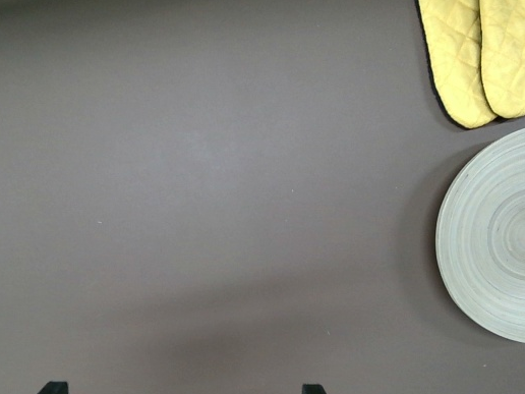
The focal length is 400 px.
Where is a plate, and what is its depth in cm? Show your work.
Location: (499, 239)
Edge pixels: (484, 149), (484, 328)
Size in the image = 328 - 149 = 179 px
Actual size ~ 24.7 cm
Depth = focal length * actual size / size in the image = 400 * 24.7 / 179 = 55.2 cm
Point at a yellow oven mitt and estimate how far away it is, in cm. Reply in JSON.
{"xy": [483, 55], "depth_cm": 52.0}
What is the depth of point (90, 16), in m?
0.544
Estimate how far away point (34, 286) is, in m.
0.581
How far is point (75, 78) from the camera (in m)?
0.552
